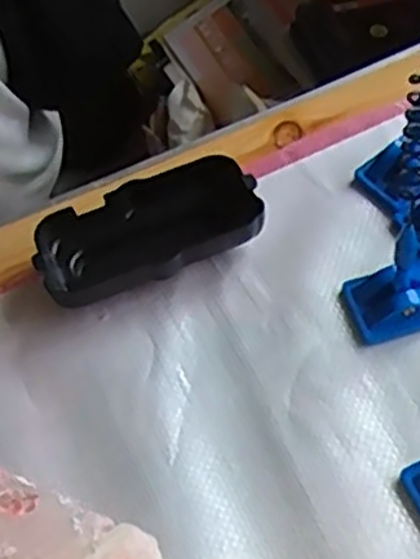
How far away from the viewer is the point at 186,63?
1176mm

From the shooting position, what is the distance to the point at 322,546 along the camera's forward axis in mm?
329

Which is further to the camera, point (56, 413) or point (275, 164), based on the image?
point (275, 164)

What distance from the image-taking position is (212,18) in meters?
1.165

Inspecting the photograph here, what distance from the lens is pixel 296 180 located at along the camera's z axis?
0.433m

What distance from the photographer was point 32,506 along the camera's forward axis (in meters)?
0.282

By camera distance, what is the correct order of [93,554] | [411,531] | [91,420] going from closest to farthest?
1. [93,554]
2. [411,531]
3. [91,420]

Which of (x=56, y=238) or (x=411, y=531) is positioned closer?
(x=411, y=531)

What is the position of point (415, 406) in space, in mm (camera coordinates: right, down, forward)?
(90, 55, 359)

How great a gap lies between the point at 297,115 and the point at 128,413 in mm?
203

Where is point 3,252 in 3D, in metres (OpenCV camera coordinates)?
(-0.107, -0.014, 0.425)

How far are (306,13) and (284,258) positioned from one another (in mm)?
706

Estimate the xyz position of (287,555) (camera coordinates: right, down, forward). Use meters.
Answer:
(0.031, 0.108, 0.329)

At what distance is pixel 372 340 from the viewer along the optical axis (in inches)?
14.75

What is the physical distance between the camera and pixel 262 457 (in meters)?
0.351

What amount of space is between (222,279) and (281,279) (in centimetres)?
2.9

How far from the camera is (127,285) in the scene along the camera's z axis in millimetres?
392

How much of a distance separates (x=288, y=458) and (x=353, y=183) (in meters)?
0.155

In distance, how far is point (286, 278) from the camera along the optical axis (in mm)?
401

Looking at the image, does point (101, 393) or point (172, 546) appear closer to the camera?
point (172, 546)

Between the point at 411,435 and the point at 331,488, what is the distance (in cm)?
4.2

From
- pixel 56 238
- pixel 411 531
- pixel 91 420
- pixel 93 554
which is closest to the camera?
pixel 93 554

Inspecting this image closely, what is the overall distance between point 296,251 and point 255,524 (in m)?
0.137
